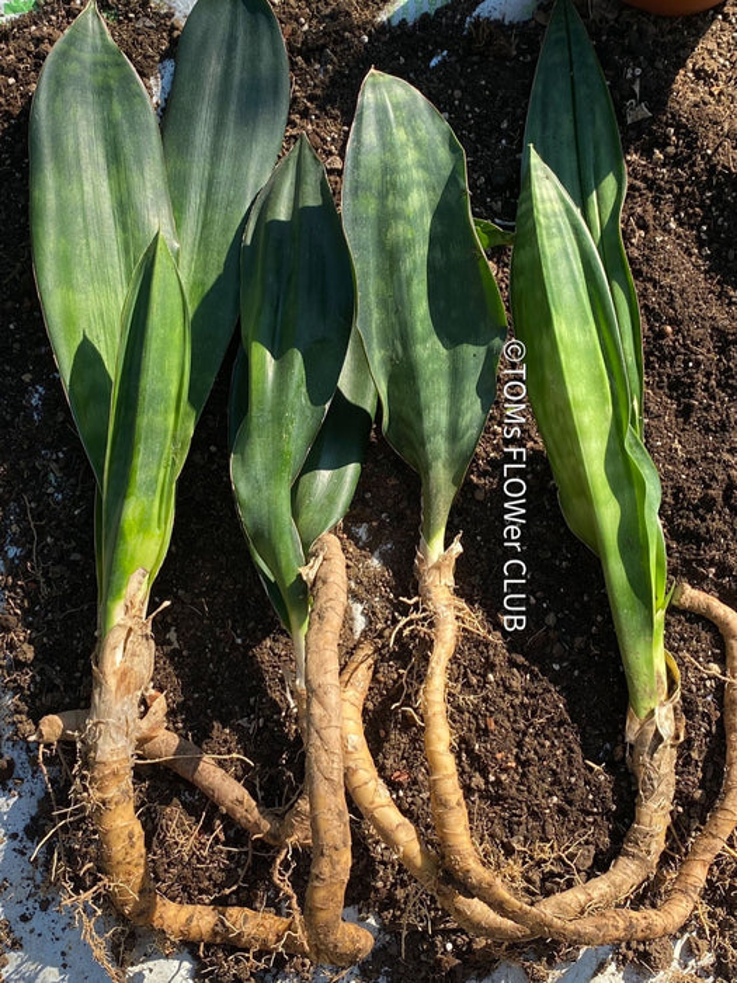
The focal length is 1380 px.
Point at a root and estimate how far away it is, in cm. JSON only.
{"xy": [326, 770], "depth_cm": 65.0}
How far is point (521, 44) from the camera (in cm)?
78.8
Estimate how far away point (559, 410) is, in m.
0.703
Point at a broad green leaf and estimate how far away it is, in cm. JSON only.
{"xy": [591, 419], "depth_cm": 69.8}
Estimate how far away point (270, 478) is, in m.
0.694
